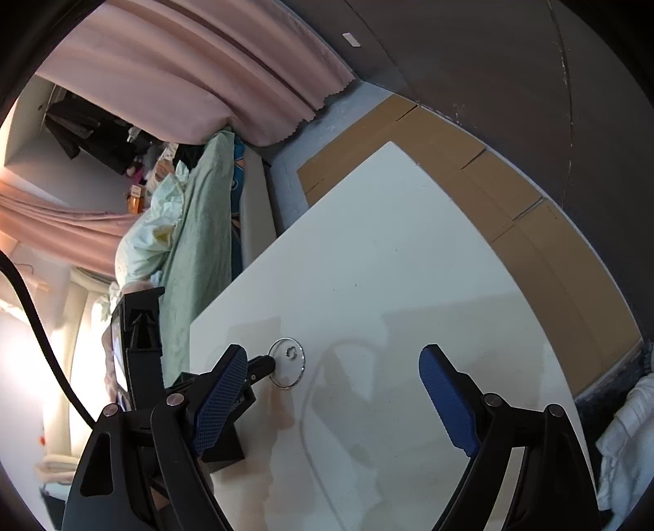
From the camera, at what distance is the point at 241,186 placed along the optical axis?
96.0 centimetres

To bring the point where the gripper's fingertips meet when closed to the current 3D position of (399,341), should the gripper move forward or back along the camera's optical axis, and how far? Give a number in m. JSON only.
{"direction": "forward", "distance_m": 0.039}

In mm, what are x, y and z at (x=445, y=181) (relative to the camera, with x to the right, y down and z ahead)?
(351, -304, 673)

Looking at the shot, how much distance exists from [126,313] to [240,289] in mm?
222

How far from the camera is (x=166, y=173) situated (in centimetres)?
137.7

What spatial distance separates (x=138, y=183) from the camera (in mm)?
1719

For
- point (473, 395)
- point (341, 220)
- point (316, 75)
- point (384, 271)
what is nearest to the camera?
point (473, 395)

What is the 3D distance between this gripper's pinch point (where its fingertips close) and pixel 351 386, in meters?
0.070

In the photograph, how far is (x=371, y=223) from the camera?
219mm

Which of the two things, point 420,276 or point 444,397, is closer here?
point 444,397

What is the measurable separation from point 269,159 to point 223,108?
51.5cm

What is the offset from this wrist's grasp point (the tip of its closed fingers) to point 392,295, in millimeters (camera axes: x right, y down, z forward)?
(45, -25, 55)

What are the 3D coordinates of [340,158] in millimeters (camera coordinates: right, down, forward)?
(46, -559, 1052)

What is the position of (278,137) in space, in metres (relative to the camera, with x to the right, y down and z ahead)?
(-0.325, -0.907, 1.378)

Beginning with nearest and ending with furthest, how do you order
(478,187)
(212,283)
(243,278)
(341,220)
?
1. (341,220)
2. (243,278)
3. (212,283)
4. (478,187)

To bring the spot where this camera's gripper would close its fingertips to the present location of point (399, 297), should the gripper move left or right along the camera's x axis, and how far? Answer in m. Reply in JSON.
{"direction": "right", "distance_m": 0.049}

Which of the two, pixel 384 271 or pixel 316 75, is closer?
pixel 384 271

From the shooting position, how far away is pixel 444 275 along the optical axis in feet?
0.529

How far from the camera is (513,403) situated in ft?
0.340

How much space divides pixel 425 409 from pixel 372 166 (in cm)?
22.7

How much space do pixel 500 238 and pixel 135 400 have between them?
702 mm

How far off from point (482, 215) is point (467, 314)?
0.564 metres

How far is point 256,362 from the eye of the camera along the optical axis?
0.739ft

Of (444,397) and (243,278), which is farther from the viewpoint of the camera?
(243,278)

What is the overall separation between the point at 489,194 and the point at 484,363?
63.2 cm

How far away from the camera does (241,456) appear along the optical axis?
22.4cm

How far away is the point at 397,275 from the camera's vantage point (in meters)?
0.187
